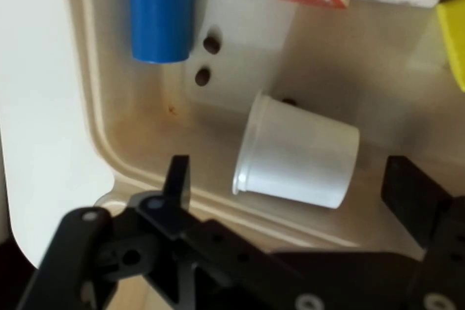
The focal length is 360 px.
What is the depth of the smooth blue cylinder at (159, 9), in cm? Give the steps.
Physical size ≈ 3.0 cm
Edges: (130, 10), (192, 8)
Apparent size = √((192 − 130)² + (10 − 8)²) = 62 px
Depth = focal length × physical size ÷ apparent size = 360 × 3.0 ÷ 62 = 17.4 cm
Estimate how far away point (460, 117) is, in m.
0.149
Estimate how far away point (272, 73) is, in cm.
17.9
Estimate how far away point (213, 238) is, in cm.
9.2
